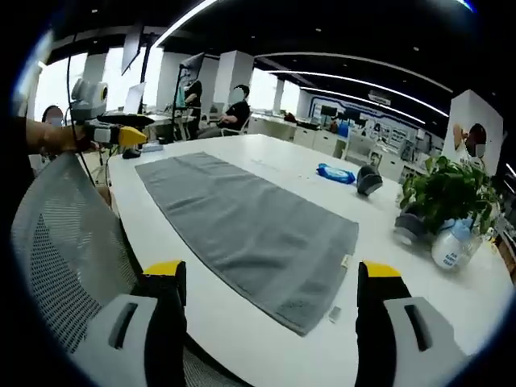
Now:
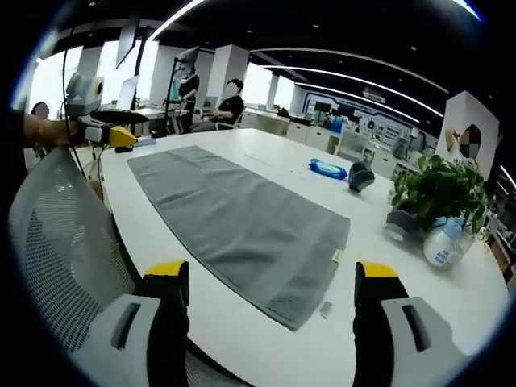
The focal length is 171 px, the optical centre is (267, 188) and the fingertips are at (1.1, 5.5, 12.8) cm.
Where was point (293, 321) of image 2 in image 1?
[302, 326]
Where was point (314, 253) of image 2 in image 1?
[324, 258]
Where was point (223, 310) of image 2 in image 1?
[232, 315]
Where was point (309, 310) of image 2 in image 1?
[318, 316]
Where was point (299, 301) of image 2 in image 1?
[308, 307]
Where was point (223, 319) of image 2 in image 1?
[232, 324]
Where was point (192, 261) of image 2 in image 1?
[198, 265]
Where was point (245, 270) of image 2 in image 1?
[256, 276]
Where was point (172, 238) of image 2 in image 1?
[181, 244]
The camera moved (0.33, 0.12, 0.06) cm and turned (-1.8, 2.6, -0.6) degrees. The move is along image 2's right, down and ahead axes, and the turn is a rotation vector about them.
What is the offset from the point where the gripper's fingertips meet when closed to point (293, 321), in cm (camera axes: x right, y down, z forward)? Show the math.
Match in image 1: (302, 326)
Lens distortion: too large to triangulate
Estimated depth ≈ 17.9 cm
Right of the camera ≈ 3.6 cm
Down from the camera ≈ 18.0 cm
Offset = (right, down, depth) − fingertips = (3.6, 18.0, 17.9) − (1.1, 5.5, 12.8) = (2.5, 12.5, 5.1) cm
Is that point where the fingertips would close? no
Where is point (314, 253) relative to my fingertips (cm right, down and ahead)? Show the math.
Match in image 1: (324, 258)
Lens distortion: small
Corrected for the turn = (324, 258) rotated by (1.8, -2.6, 0.6) degrees = (314, 251)
Shift in y = 251 − 253 = -2 px, too small to triangulate
Estimated depth ≈ 30.2 cm
Right of the camera ≈ 9.0 cm
Down from the camera ≈ 12.4 cm
Offset = (right, down, depth) − fingertips = (9.0, 12.4, 30.2) − (1.1, 5.5, 12.8) = (7.9, 6.9, 17.4) cm
Is that point where the fingertips would close? no
